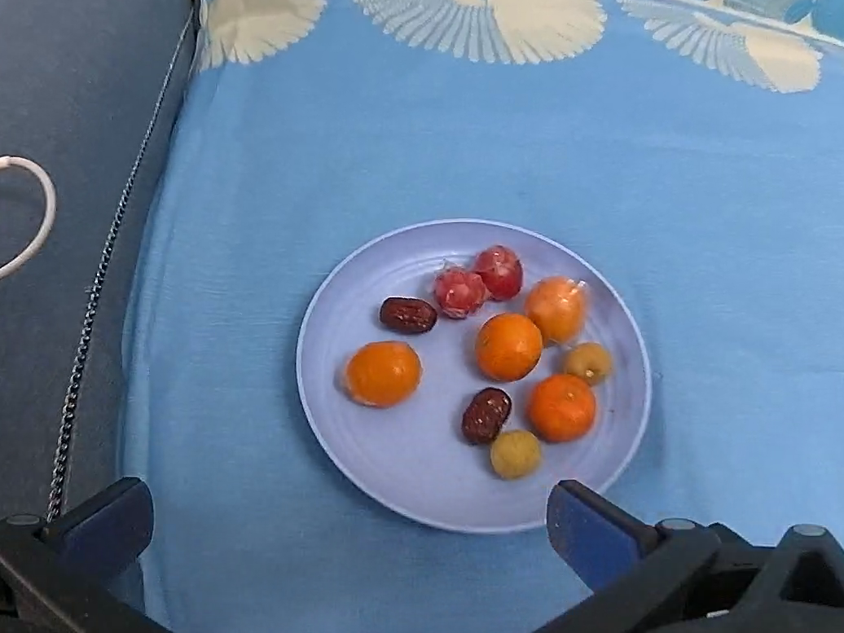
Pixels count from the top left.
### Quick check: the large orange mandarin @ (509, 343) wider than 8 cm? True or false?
False.

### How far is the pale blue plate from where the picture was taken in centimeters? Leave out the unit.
31.1

